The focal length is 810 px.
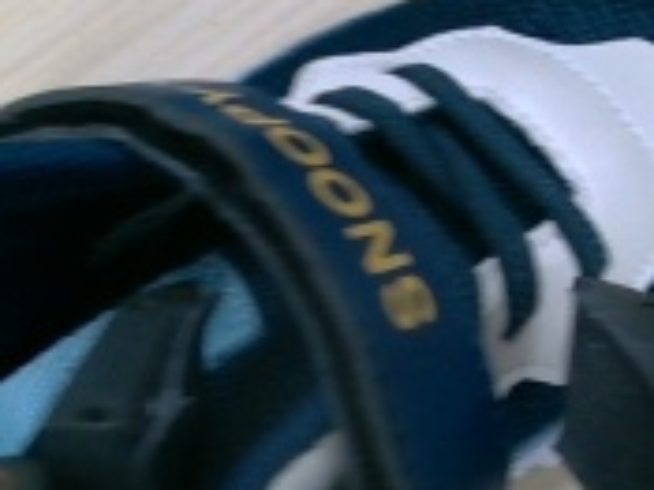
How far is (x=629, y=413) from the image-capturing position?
3.31 inches

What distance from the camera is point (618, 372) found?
8.7 centimetres

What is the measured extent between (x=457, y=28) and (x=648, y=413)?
0.376 ft

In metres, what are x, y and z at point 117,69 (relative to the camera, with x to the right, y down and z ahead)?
(-0.050, -0.042, 0.195)

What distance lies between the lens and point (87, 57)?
0.197 meters

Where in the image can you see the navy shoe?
(562, 125)

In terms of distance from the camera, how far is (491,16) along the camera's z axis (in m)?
0.179

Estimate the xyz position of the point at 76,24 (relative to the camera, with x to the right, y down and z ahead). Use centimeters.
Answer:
(-6.2, -5.4, 20.0)

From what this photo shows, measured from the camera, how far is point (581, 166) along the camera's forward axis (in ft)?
0.491

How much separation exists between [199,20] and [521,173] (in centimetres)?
9.7

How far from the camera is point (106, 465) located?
0.225 feet

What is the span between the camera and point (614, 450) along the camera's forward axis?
0.088 metres

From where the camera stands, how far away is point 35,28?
0.658 ft
